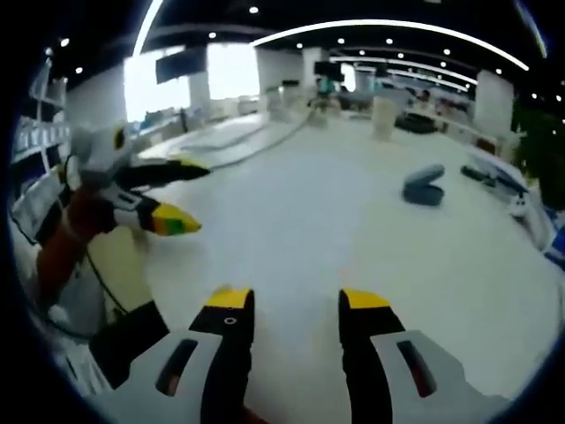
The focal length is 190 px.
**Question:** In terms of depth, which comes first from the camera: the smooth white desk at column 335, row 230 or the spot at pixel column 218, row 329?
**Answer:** spot at pixel column 218, row 329

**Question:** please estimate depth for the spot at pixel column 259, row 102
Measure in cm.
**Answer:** 401

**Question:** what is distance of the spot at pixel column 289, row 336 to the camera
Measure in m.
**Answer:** 0.11

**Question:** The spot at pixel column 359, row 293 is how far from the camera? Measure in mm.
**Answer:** 95

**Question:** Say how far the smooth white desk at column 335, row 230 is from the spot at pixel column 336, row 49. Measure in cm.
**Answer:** 665

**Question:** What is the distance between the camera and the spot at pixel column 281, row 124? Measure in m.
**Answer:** 0.67

